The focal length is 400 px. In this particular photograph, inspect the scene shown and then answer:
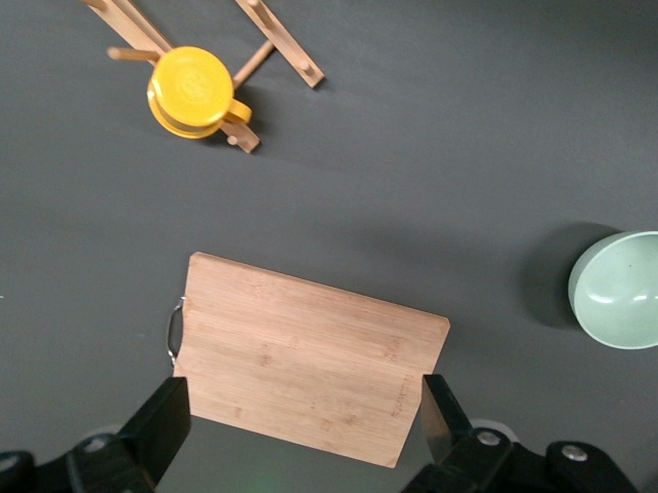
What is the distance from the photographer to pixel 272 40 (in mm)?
399

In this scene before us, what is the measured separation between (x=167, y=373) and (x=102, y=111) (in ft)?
1.152

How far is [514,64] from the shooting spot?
414 millimetres

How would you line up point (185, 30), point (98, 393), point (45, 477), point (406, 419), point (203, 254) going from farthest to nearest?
point (98, 393) → point (406, 419) → point (203, 254) → point (185, 30) → point (45, 477)

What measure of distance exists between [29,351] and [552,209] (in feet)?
2.369

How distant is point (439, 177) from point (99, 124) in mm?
402

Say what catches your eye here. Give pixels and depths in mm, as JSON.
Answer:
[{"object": "bamboo cutting board", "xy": [308, 354], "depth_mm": 517}]

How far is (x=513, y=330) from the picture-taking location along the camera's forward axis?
50.0 centimetres

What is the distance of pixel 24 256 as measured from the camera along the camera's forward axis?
20.57 inches

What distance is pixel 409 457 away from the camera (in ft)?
1.860

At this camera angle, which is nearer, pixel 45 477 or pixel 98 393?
pixel 45 477

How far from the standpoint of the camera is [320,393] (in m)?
0.533

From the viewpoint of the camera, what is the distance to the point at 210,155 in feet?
1.530

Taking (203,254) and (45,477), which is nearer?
(45,477)

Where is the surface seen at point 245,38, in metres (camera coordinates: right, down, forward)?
(-0.093, -0.228, 0.425)

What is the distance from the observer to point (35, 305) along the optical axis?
54.3 centimetres

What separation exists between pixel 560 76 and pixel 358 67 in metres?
0.212

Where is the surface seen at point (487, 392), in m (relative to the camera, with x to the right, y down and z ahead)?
(0.207, 0.189, 0.528)
